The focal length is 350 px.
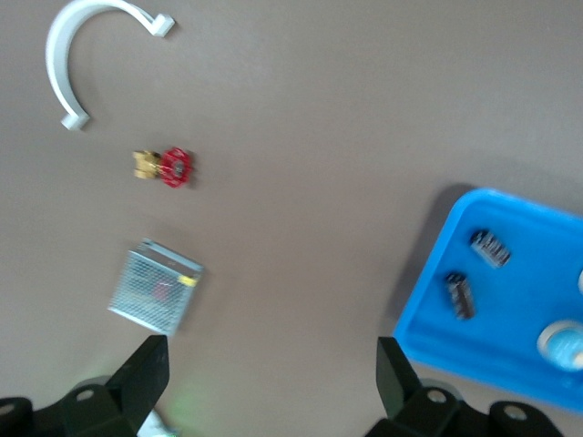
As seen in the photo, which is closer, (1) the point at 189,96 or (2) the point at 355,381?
(1) the point at 189,96

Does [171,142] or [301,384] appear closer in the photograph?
[171,142]

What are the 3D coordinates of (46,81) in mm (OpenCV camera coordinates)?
(-333, -190, 471)

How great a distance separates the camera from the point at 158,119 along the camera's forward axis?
472 mm

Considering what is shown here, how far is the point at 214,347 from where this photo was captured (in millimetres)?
573

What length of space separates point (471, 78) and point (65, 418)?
1.588ft

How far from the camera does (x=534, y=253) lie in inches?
18.68

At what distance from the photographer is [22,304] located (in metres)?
0.58

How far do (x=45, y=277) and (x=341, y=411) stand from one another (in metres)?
0.53

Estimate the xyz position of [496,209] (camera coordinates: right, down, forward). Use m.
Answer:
(0.266, -0.017, 0.463)

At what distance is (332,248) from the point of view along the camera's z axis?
0.50 meters

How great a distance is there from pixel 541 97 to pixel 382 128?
0.625ft

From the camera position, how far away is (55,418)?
100 millimetres

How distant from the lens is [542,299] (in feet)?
1.61

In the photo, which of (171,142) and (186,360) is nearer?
(171,142)

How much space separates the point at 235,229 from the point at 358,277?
7.50 inches

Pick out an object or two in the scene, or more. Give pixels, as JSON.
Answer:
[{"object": "mesh box", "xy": [153, 290]}]

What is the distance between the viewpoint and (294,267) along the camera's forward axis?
518mm
